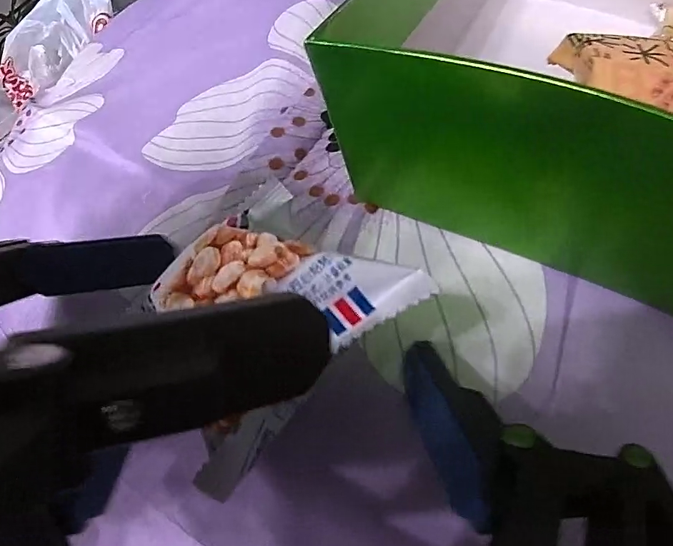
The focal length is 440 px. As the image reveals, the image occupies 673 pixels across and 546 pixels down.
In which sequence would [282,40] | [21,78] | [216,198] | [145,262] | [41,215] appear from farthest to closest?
1. [21,78]
2. [282,40]
3. [41,215]
4. [216,198]
5. [145,262]

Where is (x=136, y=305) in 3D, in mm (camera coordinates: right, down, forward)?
(-76, 13, 156)

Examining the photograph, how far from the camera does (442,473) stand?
0.284 ft

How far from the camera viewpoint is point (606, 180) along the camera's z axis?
0.300 ft

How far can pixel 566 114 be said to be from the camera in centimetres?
8.3

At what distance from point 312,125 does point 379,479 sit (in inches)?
5.83

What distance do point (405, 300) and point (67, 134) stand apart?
0.836 feet

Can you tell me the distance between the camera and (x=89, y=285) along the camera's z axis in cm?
13.1

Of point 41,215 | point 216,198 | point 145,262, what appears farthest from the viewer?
point 41,215

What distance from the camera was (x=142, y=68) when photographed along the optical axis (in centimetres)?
26.3

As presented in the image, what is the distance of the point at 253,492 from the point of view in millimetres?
113

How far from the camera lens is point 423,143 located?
0.391 feet

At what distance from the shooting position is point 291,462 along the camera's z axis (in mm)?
117

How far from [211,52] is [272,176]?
0.136 m

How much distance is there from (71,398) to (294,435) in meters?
0.086

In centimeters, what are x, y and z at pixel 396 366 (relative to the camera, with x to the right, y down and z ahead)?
(1.8, 2.8, 12.9)

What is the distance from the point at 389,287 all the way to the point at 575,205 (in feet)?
0.185

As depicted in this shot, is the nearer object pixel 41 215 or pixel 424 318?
pixel 424 318

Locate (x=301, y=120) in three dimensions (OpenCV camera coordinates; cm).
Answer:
(-1.5, -6.9, 18.9)

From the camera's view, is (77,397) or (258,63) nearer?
(77,397)

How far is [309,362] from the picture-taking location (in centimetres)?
7.6

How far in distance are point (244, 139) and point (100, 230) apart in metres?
0.082

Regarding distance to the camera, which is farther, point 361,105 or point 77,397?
point 361,105
